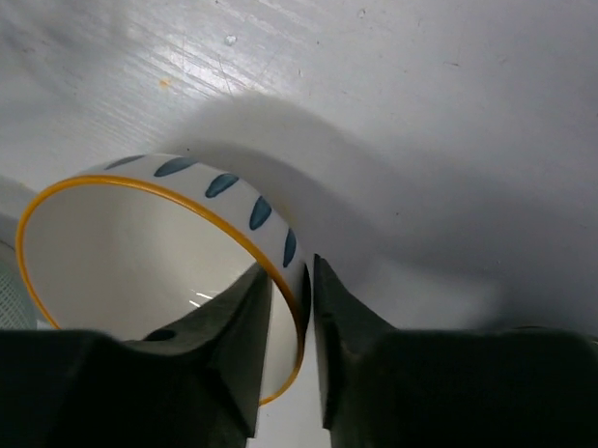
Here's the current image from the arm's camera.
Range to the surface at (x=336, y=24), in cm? About 12.1 cm.
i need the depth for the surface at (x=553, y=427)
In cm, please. About 2.9 cm.
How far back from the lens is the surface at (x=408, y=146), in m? About 0.136 m.
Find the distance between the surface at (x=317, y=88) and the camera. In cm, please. About 13.3 cm.
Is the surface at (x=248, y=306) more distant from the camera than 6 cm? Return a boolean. True
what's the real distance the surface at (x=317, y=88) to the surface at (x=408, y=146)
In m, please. About 0.038 m.
